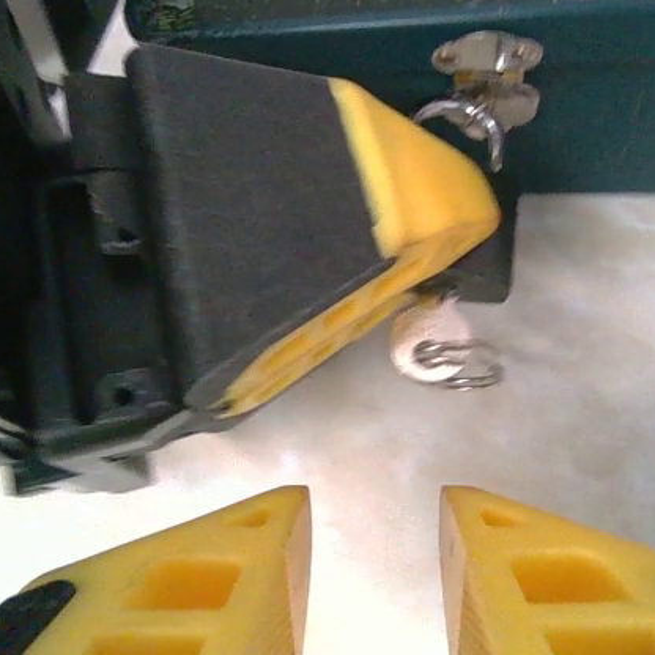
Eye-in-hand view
Q1. Going sideways, which direction moves the gripper toward the padlock at (493,266): right or left?
[A] left
[B] right
A1. [B]

Q2. Moving forward 2 centimetres, would the gripper's fingertips stop short of the key at (422,339)?
[A] No
[B] Yes
A2. [B]

Q3. is the key at (422,339) within 3 centimetres of the gripper axis?
[A] Yes
[B] No
A3. [A]

Q4. Will moving the gripper forward by 3 centimetres overshoot the padlock at (493,266) at the fingertips?
[A] No
[B] Yes
A4. [A]

